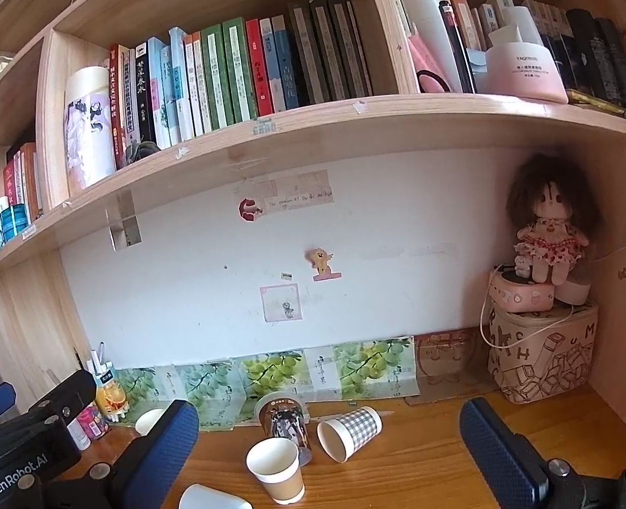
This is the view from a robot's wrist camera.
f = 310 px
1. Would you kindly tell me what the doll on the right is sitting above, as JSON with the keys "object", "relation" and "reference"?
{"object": "doll", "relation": "on top of", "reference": "pink item on the patterned box"}
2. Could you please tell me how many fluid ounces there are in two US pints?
There are 32 US fluid ounces in two US pints.
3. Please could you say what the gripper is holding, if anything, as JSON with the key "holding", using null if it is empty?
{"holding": null}
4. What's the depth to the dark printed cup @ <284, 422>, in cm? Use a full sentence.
Seen from the camera, the dark printed cup @ <284, 422> lies at a depth of 43.4 centimetres.
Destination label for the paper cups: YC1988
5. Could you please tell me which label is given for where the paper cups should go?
The paper cups should go to the place labelled YC1988.
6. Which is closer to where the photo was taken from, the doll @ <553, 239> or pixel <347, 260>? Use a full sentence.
Of the two, the doll @ <553, 239> and pixel <347, 260>, the one nearest the camera is the doll @ <553, 239>.
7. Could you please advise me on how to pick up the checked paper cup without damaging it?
Grip it gently around its sides with light, even pressure so that the thin paper isn't crushed.
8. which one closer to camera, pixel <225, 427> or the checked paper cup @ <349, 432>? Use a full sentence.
Comparing pixel <225, 427> with the checked paper cup @ <349, 432>, the nearer to the camera is the checked paper cup @ <349, 432>.
